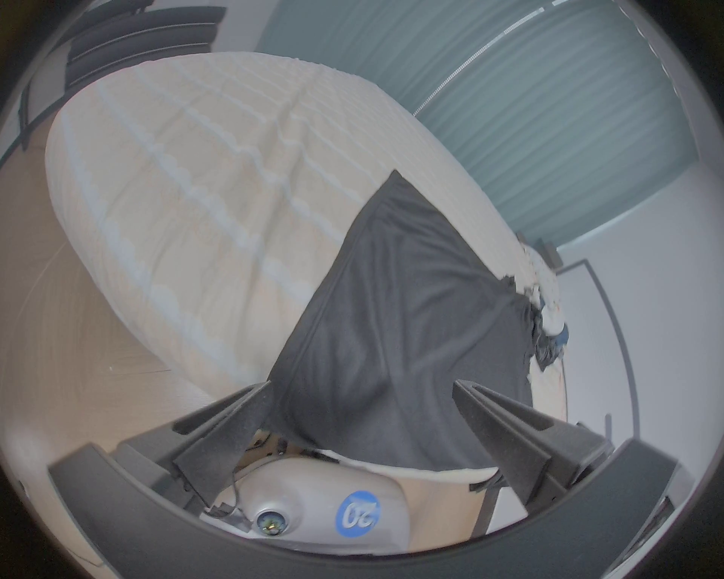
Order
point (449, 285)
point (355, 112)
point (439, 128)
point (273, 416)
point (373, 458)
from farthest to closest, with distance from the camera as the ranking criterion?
1. point (439, 128)
2. point (355, 112)
3. point (449, 285)
4. point (373, 458)
5. point (273, 416)

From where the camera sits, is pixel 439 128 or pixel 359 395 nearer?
pixel 359 395

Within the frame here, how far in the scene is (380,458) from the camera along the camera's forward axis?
14.1 centimetres

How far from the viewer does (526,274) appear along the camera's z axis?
850 mm

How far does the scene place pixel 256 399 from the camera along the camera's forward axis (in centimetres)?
7.6

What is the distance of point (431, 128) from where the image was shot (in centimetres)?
115.6

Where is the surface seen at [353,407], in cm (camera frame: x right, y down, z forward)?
(-0.6, 9.4, 14.1)

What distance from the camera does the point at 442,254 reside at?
0.31 metres

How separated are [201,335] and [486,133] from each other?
5.871 feet

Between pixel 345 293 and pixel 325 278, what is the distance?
2.2 cm

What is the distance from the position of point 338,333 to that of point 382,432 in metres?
0.10

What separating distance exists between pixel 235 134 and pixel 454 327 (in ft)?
1.21

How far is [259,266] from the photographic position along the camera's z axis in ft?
0.46

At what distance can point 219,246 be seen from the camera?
126 mm

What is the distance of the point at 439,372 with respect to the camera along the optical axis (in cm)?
20.5

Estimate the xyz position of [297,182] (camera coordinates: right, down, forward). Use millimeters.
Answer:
(-70, -117, 193)

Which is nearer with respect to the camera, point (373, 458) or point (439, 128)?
point (373, 458)

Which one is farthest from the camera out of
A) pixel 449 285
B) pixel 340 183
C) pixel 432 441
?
pixel 449 285

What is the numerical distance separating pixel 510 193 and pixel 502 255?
43.80 inches

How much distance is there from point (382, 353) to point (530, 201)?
1899 mm

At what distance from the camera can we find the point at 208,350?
0.11m

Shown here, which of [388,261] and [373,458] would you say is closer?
[373,458]

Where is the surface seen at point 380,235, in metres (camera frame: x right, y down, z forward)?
(0.023, -0.066, 0.232)
